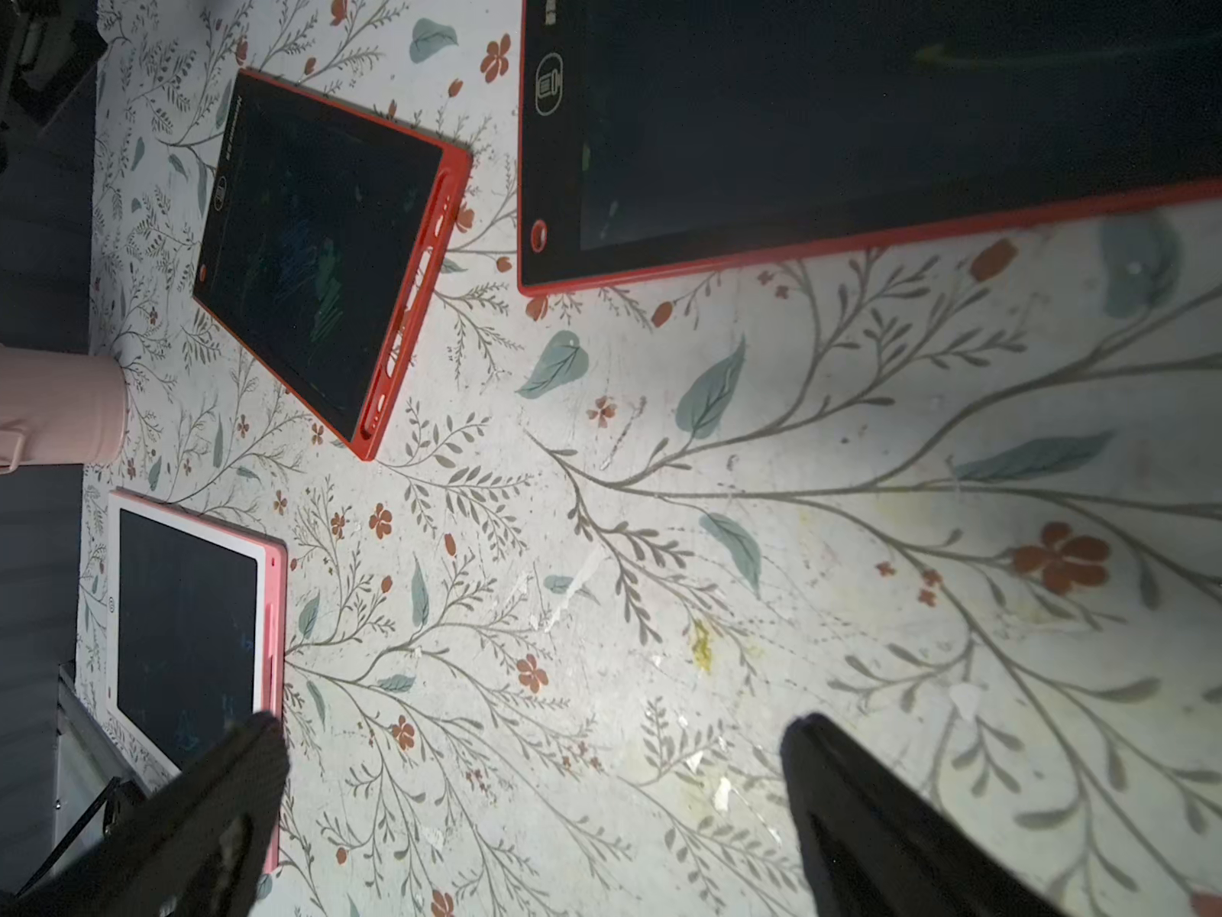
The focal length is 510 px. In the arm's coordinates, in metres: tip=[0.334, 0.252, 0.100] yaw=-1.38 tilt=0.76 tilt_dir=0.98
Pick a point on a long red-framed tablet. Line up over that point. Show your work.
Long red-framed tablet: pixel (338, 192)
Where the gripper would land: (696, 628)
Error right in the picture ≈ -0.184 m
Error up in the picture ≈ 0.182 m
Picture right, in the arm's axes = (cos(yaw), sin(yaw)) = (cos(-1.38), sin(-1.38)) = (0.190, -0.982)
Picture up, in the arm's axes = (-sin(yaw), cos(yaw)) = (0.982, 0.190)
Move = error right × picture right + error up × picture up = -0.184 × (0.190, -0.982) + 0.182 × (0.982, 0.190) = (0.144, 0.215) m
Goal = tip + move = (0.334, 0.252) + (0.144, 0.215) = (0.478, 0.467) m
Distance to move = √(0.144² + 0.215²) = 0.259 m
Lined up already (within 0.02 m)? 0.259 ≥ 0.02, so no
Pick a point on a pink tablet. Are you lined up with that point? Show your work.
Pink tablet: pixel (195, 597)
Where the gripper would land: (696, 628)
Error right in the picture ≈ -0.348 m
Error up in the picture ≈ -0.036 m (as if seen from straight overhead; perspective puts the point's pixel above the landing spot)
Picture right, in the arm's axes = (cos(yaw), sin(yaw)) = (cos(-1.38), sin(-1.38)) = (0.190, -0.982)
Picture up, in the arm's axes = (-sin(yaw), cos(yaw)) = (0.982, 0.190)
Move = error right × picture right + error up × picture up = -0.348 × (0.190, -0.982) + (-0.036) × (0.982, 0.190) = (-0.101, 0.335) m
Goal = tip + move = (0.334, 0.252) + (-0.101, 0.335) = (0.233, 0.587) m
Distance to move = √((-0.101)² + 0.335²) = 0.350 m
Lined up (within 0.02 m)? 0.350 ≥ 0.02, so no
